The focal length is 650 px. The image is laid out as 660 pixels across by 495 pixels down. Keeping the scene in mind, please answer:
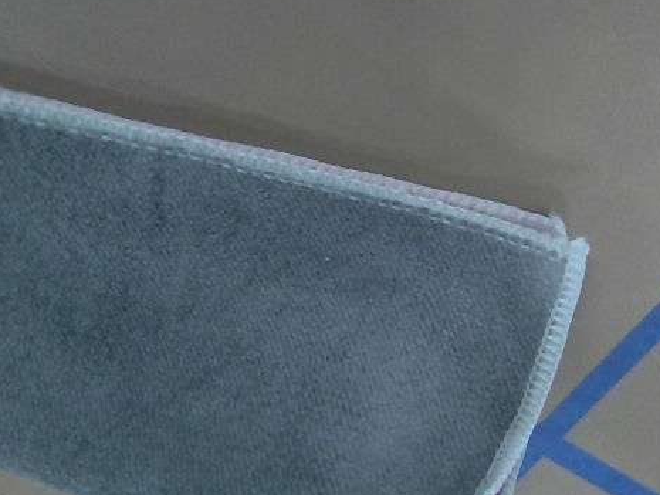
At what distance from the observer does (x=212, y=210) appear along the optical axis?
19.7 cm

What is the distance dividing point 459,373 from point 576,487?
0.08m

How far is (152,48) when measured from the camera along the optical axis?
183 mm

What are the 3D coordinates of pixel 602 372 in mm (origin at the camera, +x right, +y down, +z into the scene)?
(91, 42, 215)

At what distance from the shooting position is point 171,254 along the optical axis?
203 mm

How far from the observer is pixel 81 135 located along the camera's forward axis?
19.3 centimetres

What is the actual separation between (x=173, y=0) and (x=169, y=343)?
10.2 centimetres

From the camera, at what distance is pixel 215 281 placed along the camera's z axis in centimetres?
20.3

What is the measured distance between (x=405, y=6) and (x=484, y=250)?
71 mm

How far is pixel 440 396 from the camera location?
195 mm

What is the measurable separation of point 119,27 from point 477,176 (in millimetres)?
108

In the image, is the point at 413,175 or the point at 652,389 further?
the point at 652,389

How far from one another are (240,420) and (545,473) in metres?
0.11

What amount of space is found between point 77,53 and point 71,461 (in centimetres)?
12.8

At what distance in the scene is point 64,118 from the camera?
19.1cm

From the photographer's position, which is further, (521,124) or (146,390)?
(146,390)

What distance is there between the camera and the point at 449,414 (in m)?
0.19

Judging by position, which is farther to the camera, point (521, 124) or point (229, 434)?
point (229, 434)

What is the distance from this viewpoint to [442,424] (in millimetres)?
195

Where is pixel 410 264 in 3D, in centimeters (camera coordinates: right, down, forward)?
(2.4, 0.5, 19.3)

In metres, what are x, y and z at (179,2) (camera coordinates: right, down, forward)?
(-0.040, -0.066, 0.178)
